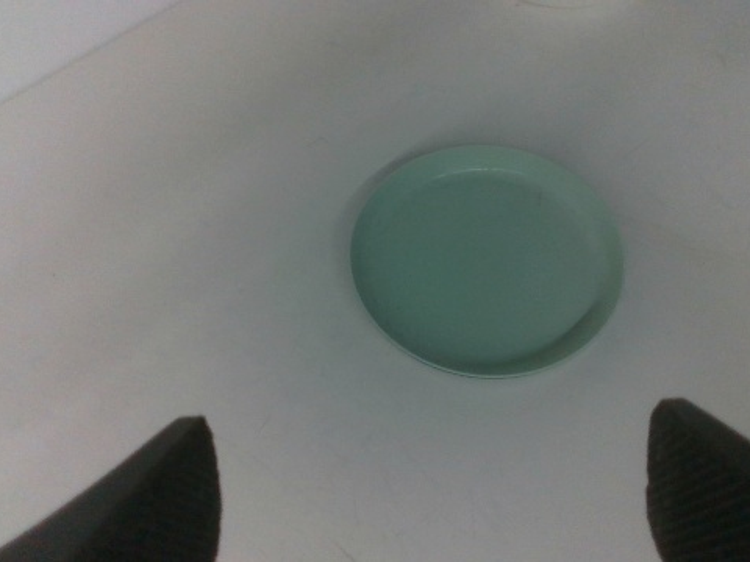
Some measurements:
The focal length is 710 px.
Q1. What does the green bowl @ (488, 259) measure across? Use a full sentence.
A1. The span of the green bowl @ (488, 259) from edge to edge is 18.7 cm.

